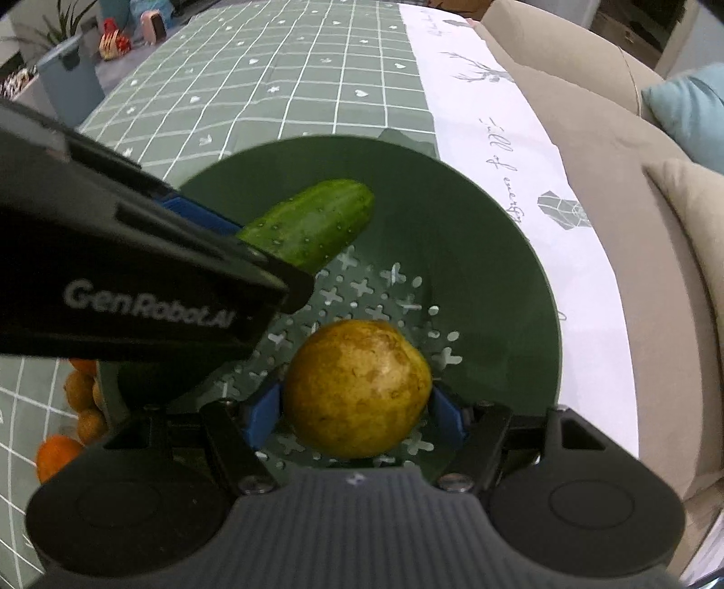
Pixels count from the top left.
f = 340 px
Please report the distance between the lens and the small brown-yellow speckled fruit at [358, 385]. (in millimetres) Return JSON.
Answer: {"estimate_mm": 112}
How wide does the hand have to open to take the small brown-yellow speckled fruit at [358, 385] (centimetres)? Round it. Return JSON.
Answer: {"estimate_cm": 5}
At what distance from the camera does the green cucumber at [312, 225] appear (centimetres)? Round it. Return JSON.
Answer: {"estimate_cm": 14}
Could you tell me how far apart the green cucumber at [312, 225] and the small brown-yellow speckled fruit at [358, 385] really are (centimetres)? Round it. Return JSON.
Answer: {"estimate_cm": 7}
